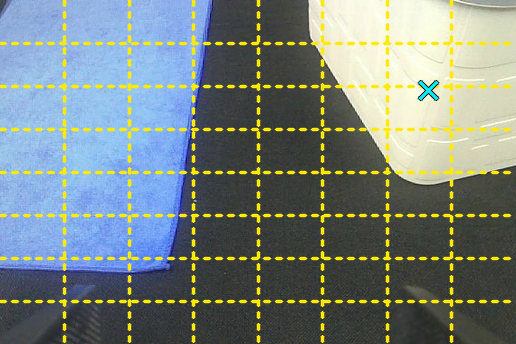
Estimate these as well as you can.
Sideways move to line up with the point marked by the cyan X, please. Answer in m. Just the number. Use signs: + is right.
0.135
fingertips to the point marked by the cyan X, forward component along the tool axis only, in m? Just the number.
0.231
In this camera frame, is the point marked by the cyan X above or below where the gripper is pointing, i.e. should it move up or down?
up
